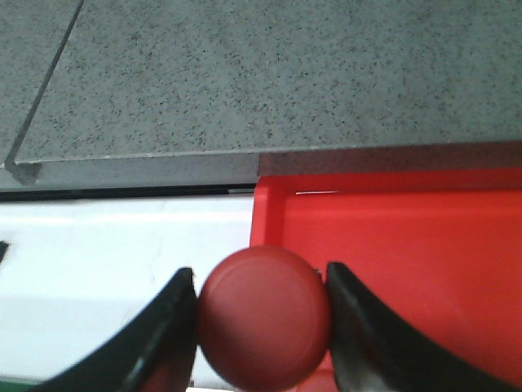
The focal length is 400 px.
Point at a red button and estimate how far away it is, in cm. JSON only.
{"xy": [265, 315], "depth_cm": 9.8}
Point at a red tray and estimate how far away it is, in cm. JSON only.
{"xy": [408, 246], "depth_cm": 34.5}
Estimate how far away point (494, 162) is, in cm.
30.2
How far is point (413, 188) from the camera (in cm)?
35.6
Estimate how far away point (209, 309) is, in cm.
9.0
